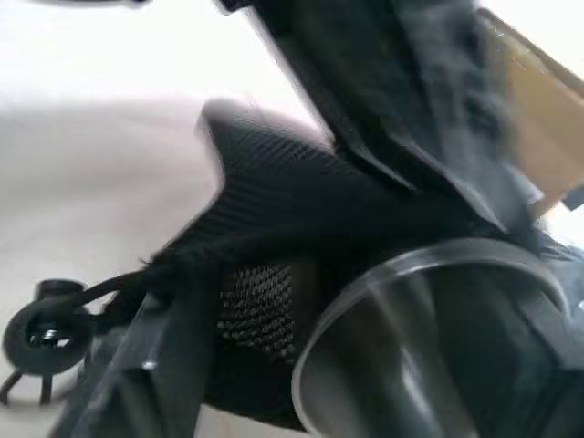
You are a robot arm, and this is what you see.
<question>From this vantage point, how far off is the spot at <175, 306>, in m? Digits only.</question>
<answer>0.064</answer>
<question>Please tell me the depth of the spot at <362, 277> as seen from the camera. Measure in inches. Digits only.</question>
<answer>2.5</answer>
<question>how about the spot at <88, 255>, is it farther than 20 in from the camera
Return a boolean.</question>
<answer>False</answer>
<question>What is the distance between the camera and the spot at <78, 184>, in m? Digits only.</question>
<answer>0.187</answer>
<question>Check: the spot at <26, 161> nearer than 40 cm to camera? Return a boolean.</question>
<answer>True</answer>
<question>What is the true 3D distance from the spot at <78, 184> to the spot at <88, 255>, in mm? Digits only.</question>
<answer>44</answer>
